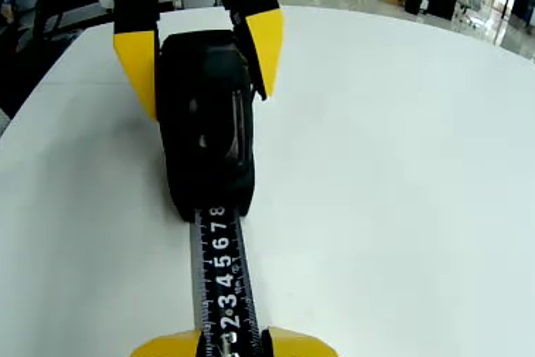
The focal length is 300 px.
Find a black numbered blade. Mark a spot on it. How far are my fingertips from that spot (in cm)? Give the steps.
Where the fingertips would meet: pixel (233, 328), depth ≈ 12.5 cm
Black numbered blade: pixel (221, 281), depth ≈ 12.9 cm
Ahead = object depth − fingertip depth = 12.9 − 12.5 = 0.4 cm
Right of the fingertips ≈ -0.5 cm
Down from the fingertips ≈ -2.2 cm
Straight-line distance = √(ahead² + right² + down²) = √(0.4² + (-0.5)² + (-2.2)²) = 2.3 cm
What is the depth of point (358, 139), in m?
0.208
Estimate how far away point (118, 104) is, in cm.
25.0
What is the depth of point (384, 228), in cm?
15.7
